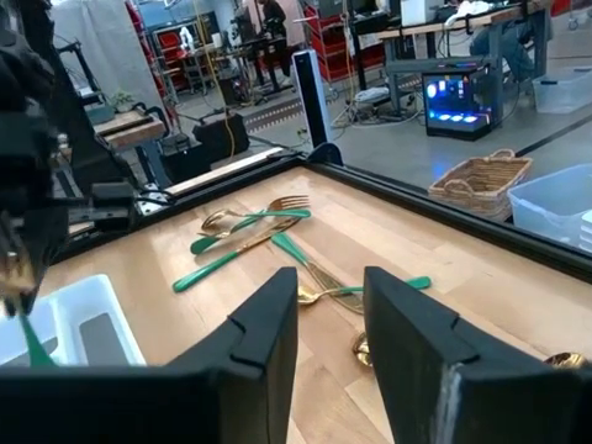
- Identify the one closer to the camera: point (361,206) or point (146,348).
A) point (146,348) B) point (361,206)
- A) point (146,348)
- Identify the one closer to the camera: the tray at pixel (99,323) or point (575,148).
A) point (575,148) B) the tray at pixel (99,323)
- B) the tray at pixel (99,323)
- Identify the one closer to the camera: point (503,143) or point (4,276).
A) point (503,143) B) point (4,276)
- B) point (4,276)
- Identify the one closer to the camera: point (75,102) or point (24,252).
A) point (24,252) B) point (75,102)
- A) point (24,252)
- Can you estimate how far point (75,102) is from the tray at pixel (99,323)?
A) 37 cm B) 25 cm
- A) 37 cm
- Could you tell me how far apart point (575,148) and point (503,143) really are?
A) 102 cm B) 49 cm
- B) 49 cm
